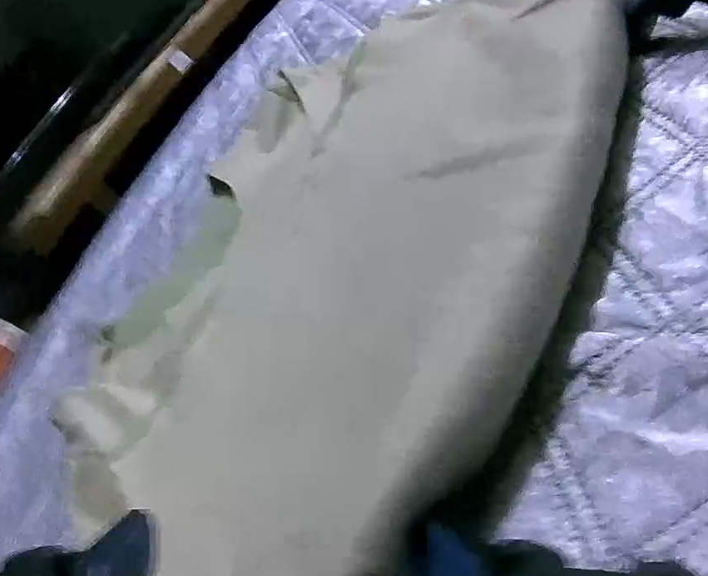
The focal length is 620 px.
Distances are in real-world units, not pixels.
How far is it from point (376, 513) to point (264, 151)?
0.297 meters

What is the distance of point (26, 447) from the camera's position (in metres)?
0.373

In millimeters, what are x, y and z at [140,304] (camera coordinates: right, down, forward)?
(-130, 8, 365)

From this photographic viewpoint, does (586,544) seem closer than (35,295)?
Yes

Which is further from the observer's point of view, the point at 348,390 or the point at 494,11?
the point at 494,11

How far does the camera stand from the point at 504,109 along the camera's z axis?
20.7cm

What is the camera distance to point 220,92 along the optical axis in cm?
60.4

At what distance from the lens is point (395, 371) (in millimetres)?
164

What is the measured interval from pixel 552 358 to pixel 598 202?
61mm

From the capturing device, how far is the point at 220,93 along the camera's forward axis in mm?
599

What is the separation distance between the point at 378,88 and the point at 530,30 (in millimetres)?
89

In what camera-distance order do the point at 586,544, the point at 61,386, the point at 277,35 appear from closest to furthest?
1. the point at 586,544
2. the point at 61,386
3. the point at 277,35

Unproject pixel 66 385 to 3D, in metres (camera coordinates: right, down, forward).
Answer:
(-0.197, 0.064, 0.390)

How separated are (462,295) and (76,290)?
42.8cm

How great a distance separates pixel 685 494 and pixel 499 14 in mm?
216

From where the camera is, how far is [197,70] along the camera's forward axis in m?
1.174

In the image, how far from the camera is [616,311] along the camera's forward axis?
0.165 meters

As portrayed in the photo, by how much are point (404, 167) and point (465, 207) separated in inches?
1.84

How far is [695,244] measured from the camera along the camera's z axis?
161 millimetres

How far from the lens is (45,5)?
1.070 m

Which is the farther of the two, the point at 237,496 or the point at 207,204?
the point at 207,204

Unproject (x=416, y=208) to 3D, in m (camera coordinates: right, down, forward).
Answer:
(0.021, -0.027, 0.207)

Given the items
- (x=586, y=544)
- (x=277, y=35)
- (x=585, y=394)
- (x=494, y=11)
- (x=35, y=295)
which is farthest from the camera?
(x=35, y=295)
